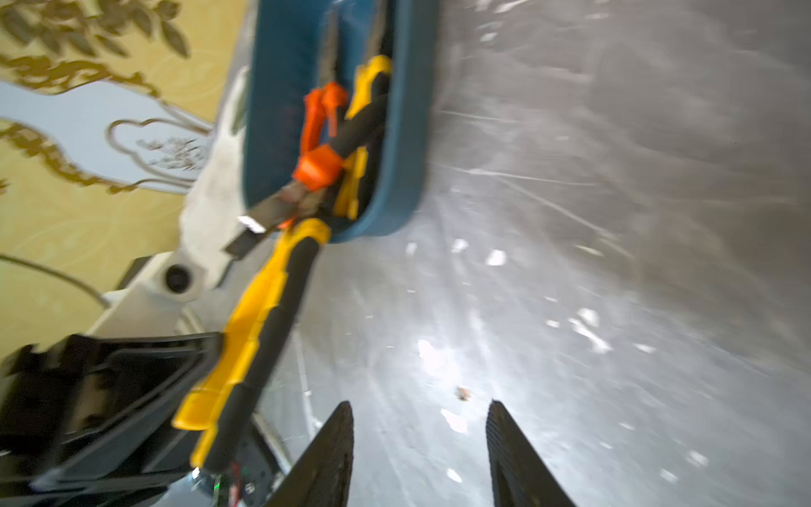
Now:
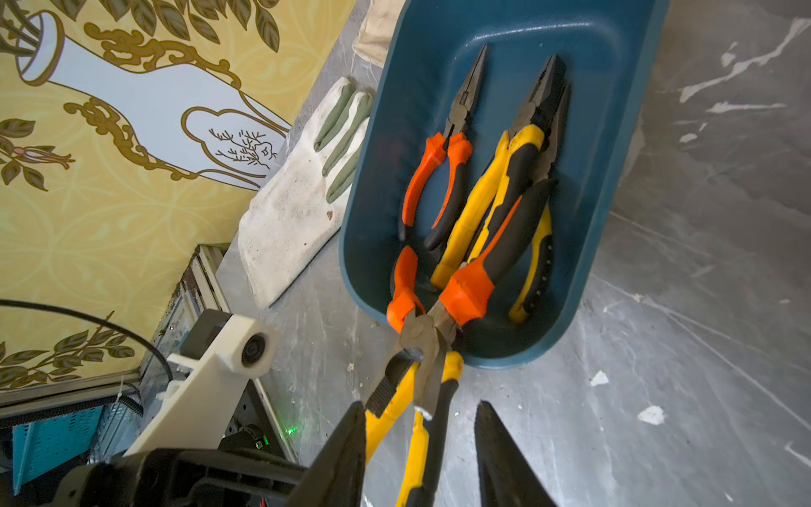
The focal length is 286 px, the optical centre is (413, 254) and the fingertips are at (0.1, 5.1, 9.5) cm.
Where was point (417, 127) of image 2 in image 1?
[300, 87]
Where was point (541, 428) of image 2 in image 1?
[426, 302]
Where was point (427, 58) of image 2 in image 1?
[295, 26]
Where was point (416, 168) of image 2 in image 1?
[305, 121]
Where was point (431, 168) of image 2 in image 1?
[318, 121]
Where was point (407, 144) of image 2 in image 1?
[298, 106]
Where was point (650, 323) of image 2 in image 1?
[484, 188]
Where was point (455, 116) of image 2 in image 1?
[324, 69]
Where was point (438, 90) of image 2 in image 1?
[314, 54]
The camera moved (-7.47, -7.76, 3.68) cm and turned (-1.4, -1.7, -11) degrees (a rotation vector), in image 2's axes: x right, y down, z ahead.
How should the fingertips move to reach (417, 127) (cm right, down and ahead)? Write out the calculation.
Match in image 1: (300, 87)
Lens distortion: small
Corrected for the turn = (300, 87) rotated by (1.4, 1.7, 11) degrees = (343, 61)
Shift in x = 343 - 417 = -74 px
Pixels from centre = 343 - 413 = -70 px
Depth = (focal length * move right - pixels from centre * move ahead) / shift = (286 * (-7.47) - (-70) * 3.68) / (-74) = (-2136.42 - (-257.6)) / (-74) = -1878.82 / (-74) = 25.4 cm
Right of the camera ~ 0.4 cm
Down from the camera ~ -10.6 cm
From the fingertips = (right, down, depth) - fingertips = (0.4, -10.6, 25.4) - (0.1, 5.1, 9.5) = (0.3, -15.7, 15.9) cm
Between the fingers? no
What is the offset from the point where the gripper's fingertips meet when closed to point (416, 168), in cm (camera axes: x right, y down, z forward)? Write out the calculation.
Match in image 1: (305, 121)
Lens distortion: small
Corrected for the turn = (305, 121) rotated by (1.4, 1.7, 11) degrees = (341, 96)
Shift in x = 341 - 416 = -75 px
Pixels from centre = 341 - 413 = -72 px
Depth = (focal length * move right - pixels from centre * move ahead) / shift = (286 * (-7.47) - (-72) * 3.68) / (-75) = (-2136.42 - (-264.96)) / (-75) = -1871.46 / (-75) = 25.0 cm
Right of the camera ~ 0.3 cm
Down from the camera ~ -7.1 cm
From the fingertips = (right, down, depth) - fingertips = (0.3, -7.1, 25.0) - (0.1, 5.1, 9.5) = (0.2, -12.2, 15.5) cm
Between the fingers? no
